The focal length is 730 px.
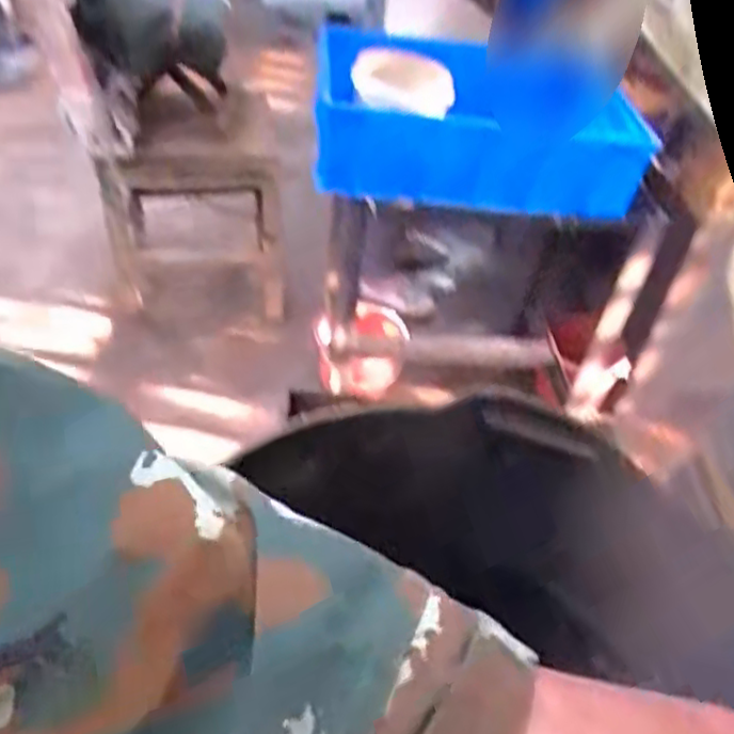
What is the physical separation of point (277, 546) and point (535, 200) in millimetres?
1077

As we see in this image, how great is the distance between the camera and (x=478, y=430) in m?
0.483

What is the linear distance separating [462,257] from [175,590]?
2.177 meters

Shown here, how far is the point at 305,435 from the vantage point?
0.477 m

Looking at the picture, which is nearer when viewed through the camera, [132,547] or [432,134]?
[132,547]

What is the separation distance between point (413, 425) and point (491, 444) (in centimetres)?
5.5

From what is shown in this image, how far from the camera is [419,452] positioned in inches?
19.28

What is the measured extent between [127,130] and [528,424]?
1.418 meters

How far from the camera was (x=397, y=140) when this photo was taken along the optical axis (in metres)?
1.156

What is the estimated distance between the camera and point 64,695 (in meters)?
0.214

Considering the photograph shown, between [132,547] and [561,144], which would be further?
[561,144]

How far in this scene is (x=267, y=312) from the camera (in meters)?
2.032

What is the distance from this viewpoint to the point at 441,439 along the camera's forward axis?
0.484 metres

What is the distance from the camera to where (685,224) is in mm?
1460

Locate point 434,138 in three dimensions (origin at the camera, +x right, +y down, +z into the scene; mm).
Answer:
(106, -360, 1153)

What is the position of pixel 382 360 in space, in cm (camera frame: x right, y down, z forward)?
(3.5, -1.5, 163.6)

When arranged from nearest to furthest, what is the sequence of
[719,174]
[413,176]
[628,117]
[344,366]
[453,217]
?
[628,117]
[413,176]
[719,174]
[344,366]
[453,217]

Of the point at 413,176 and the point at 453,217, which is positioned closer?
the point at 413,176

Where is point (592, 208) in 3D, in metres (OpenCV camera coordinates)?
(0.363, -0.255, 1.181)

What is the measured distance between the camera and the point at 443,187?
1.229 metres

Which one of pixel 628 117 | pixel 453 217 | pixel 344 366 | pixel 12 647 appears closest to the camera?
pixel 12 647

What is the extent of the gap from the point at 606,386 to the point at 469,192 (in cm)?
69.5

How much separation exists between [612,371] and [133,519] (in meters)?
1.614
